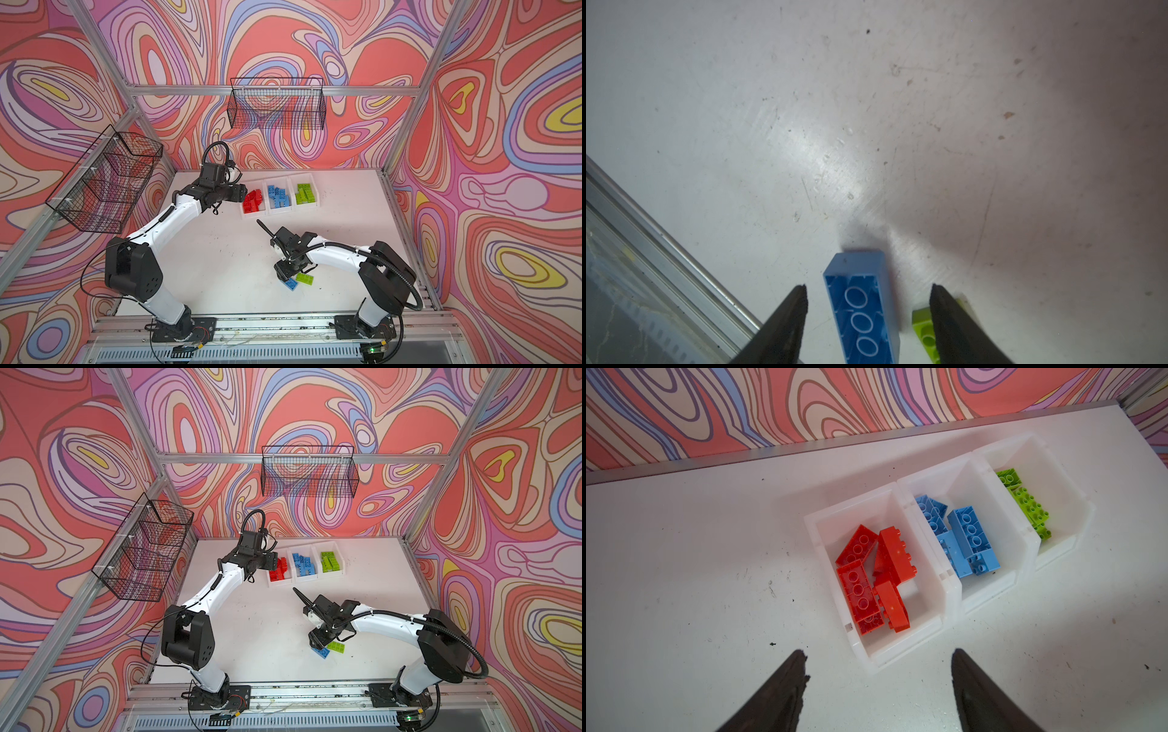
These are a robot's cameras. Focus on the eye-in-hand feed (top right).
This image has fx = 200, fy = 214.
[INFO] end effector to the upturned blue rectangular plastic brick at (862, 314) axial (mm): 7
